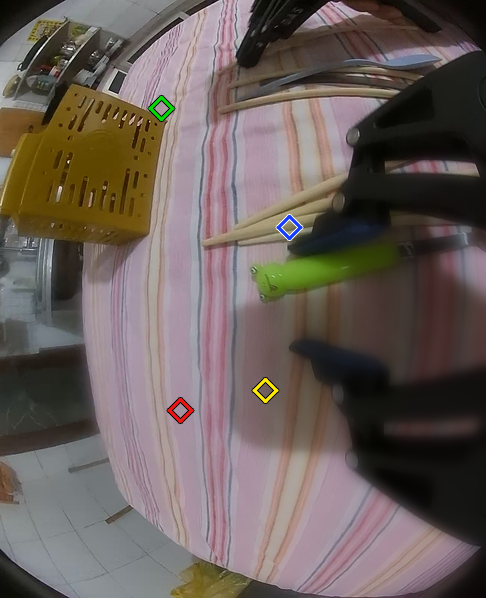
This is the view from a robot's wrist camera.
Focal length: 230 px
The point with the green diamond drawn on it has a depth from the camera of 20.6 centimeters.
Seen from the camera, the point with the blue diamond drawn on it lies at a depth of 12.3 centimeters.
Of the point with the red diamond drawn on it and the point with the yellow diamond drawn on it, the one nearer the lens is the point with the yellow diamond drawn on it.
